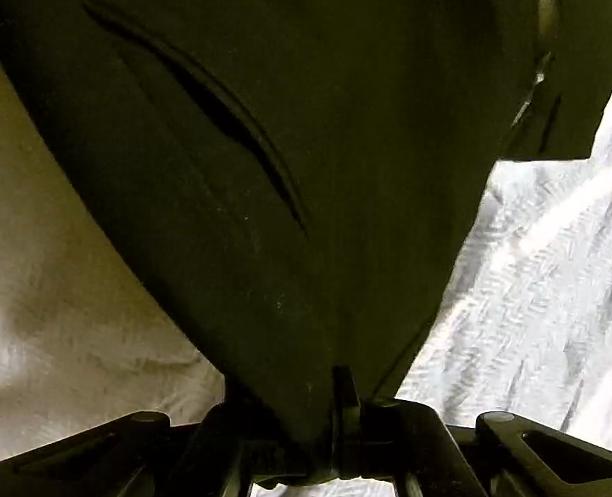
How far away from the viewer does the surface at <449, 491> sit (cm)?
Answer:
6.5 cm
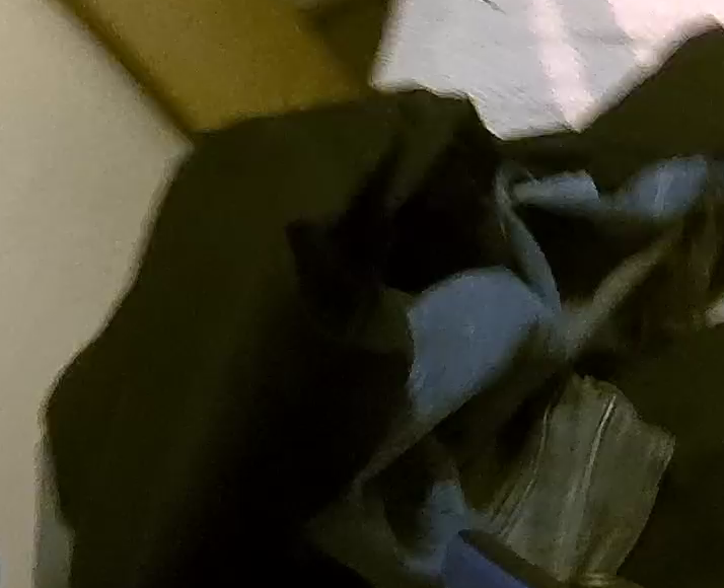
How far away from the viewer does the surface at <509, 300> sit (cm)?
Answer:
29.7 cm
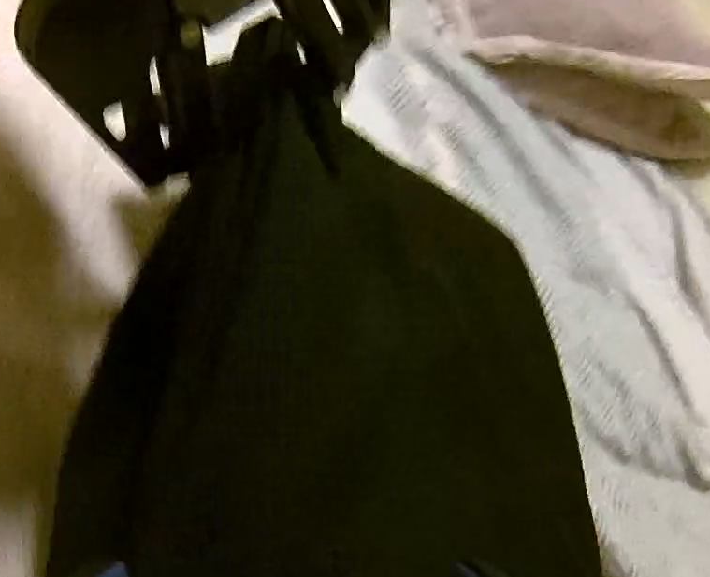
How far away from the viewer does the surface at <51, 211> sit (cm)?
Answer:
24.7 cm
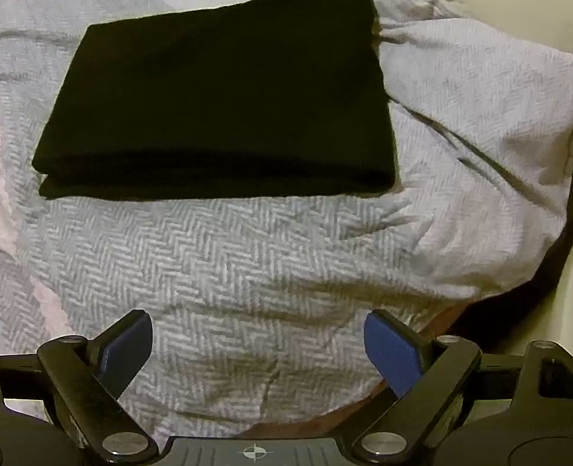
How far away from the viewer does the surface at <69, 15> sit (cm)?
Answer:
55.6 cm
